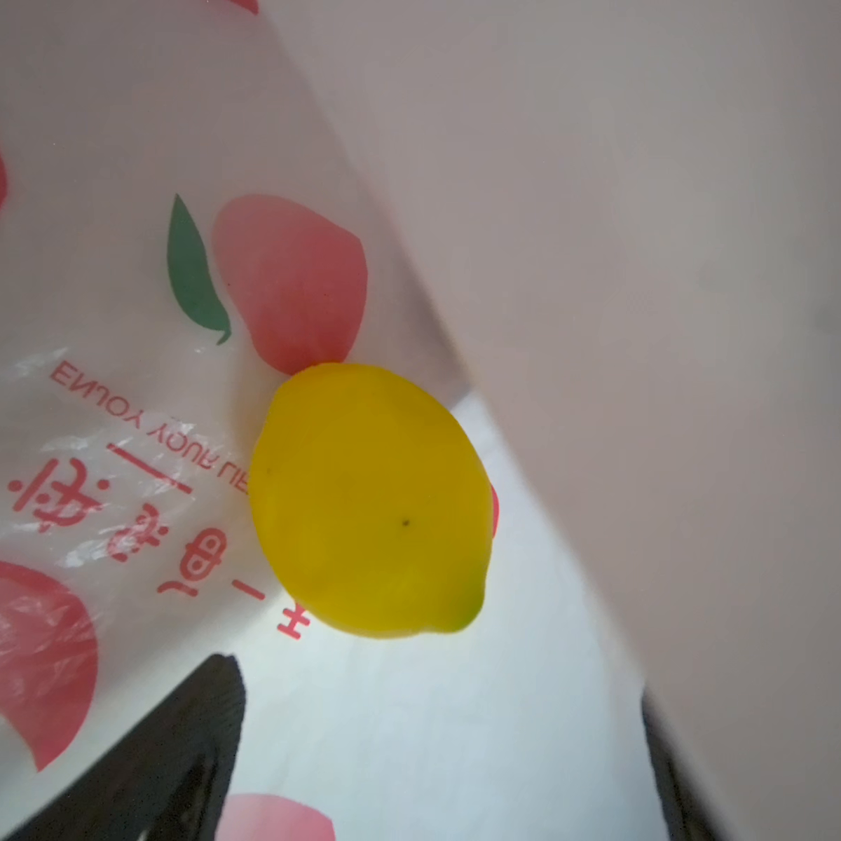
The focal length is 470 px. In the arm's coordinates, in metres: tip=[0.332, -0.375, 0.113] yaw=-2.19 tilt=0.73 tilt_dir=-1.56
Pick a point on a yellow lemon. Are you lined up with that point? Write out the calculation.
Yellow lemon: pixel (370, 502)
Where the gripper would land, going straight down: (354, 615)
Error right in the picture ≈ 0.005 m
Error up in the picture ≈ 0.028 m
Picture right, in the arm's axes = (cos(yaw), sin(yaw)) = (cos(-2.19), sin(-2.19)) = (-0.580, -0.814)
Picture up, in the arm's axes = (-sin(yaw), cos(yaw)) = (0.814, -0.580)
Move = error right * picture right + error up * picture up = 0.005 * (-0.580, -0.814) + 0.028 * (0.814, -0.580) = (0.020, -0.020) m
Goal = tip + move = (0.332, -0.375) + (0.020, -0.020) = (0.352, -0.395) m
Distance to move = sqrt(0.020^2 + (-0.020)^2) = 0.028 m
Lined up (within 0.02 m)? 0.028 >= 0.02, so no
